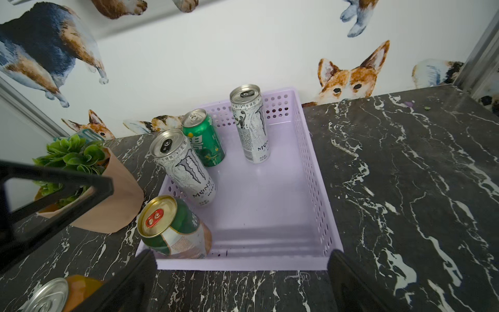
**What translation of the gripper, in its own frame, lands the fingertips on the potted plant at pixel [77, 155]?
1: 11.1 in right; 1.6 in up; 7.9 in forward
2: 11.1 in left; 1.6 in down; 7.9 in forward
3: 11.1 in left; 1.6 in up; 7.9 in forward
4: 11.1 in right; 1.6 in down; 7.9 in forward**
2

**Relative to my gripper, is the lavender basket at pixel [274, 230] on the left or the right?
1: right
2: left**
1

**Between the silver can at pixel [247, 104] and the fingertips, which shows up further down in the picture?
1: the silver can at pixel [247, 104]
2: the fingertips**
2

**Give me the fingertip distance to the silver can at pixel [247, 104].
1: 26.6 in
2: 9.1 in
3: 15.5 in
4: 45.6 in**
2

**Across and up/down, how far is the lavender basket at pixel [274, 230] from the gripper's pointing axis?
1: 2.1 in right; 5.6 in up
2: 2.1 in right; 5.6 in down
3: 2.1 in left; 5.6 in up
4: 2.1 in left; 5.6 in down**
2

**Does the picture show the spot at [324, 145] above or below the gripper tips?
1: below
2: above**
2

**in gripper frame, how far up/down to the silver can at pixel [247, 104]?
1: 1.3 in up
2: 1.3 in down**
1

